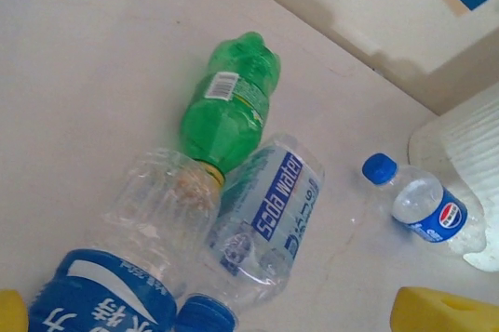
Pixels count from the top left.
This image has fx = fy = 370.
**Question:** depth relative to the camera, the blue-and-white label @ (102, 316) vs the green bottle: farther or closer?
**Answer:** closer

**Question:** Camera directions only: what left/right, up/down and forward/back move takes the blue cap @ (206, 323) to the green bottle @ (224, 116)?
**Answer:** right by 1.3 cm, up by 11.7 cm and forward by 5.6 cm

**Question:** Is the blue-and-white label situated to the left of the gripper? Write 1 for yes and 0 for no.
**Answer:** 1

**Question:** Which way in the image should the gripper move, vertically, to close in on the blue-and-white label? Reply with up or down.
**Answer:** down

